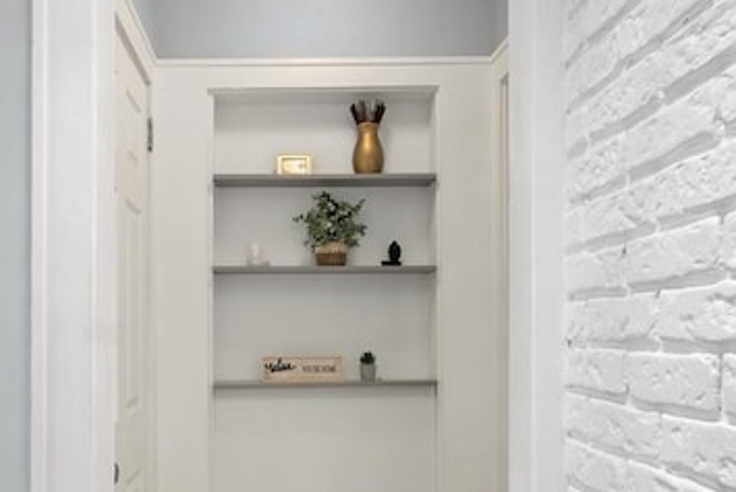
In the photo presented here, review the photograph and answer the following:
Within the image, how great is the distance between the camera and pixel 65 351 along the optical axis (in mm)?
1567

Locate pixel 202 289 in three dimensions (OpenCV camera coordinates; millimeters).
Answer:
(-558, 146, 2990)

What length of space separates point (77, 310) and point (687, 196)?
1.01m

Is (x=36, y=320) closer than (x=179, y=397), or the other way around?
(x=36, y=320)

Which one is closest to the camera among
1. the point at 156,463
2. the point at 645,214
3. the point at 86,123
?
the point at 645,214

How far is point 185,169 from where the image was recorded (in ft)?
9.89

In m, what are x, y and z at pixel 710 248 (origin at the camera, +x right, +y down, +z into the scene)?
(0.41, 0.00, 1.14)

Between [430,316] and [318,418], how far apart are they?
1.73 feet

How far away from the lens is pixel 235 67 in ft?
10.1

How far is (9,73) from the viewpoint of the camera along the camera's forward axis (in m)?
1.60

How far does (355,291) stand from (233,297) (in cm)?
43

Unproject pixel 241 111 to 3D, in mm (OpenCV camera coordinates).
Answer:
(-452, -477, 3221)

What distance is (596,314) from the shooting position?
1.54 meters

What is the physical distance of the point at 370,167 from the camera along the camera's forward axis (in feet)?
10.3

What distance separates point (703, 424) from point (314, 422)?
207 centimetres

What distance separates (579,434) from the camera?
1.60 meters

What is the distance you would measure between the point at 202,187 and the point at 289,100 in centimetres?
47

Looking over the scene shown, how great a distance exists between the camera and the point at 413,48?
315cm

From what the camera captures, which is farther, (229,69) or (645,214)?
(229,69)

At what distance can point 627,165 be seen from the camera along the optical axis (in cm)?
142

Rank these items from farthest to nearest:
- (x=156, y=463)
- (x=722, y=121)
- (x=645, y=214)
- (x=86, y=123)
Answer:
(x=156, y=463)
(x=86, y=123)
(x=645, y=214)
(x=722, y=121)

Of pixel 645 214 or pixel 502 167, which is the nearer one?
pixel 645 214

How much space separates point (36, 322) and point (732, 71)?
1.15m
